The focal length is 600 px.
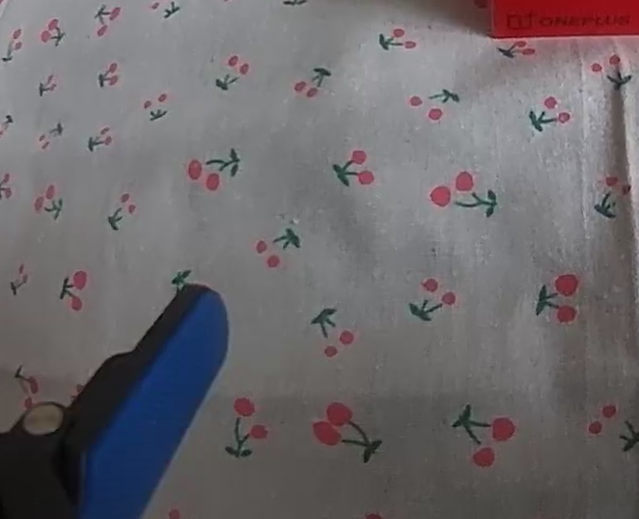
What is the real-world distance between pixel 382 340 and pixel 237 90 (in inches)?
3.80

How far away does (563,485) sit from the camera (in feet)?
0.441

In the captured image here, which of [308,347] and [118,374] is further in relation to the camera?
[308,347]

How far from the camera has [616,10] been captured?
0.156 metres

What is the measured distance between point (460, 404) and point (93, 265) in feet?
0.423

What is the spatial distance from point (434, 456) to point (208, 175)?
0.361 feet

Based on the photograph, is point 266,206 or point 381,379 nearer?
point 381,379

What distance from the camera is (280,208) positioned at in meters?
0.182

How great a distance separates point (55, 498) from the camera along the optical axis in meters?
0.066

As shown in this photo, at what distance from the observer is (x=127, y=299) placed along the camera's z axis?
0.190 m

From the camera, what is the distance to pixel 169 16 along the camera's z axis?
21.7cm

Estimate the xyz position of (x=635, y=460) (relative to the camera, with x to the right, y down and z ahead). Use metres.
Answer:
(0.075, 0.055, 0.130)

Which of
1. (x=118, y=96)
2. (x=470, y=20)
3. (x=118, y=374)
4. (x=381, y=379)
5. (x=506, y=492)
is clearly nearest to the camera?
(x=118, y=374)

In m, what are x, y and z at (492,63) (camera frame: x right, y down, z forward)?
(0.054, -0.062, 0.174)

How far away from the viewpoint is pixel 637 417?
0.438 feet

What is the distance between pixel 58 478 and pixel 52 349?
14.0cm

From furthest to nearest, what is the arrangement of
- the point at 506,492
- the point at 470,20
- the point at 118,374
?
the point at 470,20, the point at 506,492, the point at 118,374

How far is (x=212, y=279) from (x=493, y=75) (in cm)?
10.8

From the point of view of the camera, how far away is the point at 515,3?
16.1cm

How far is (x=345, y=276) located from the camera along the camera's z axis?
171mm

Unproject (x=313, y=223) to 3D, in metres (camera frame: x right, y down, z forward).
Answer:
(-0.002, -0.011, 0.178)

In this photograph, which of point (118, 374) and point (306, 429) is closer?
point (118, 374)

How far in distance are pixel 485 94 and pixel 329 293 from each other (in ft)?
0.251
